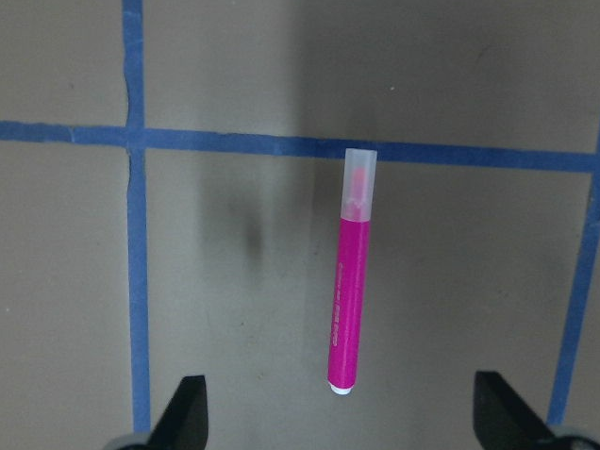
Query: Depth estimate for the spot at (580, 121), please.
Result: Close to 21 cm.
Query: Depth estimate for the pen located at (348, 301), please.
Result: Close to 22 cm.
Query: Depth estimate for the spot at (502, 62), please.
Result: Close to 20 cm.
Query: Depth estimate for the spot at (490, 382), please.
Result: Close to 13 cm.
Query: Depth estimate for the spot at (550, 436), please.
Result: Close to 11 cm.
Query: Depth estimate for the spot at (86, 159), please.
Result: Close to 21 cm.
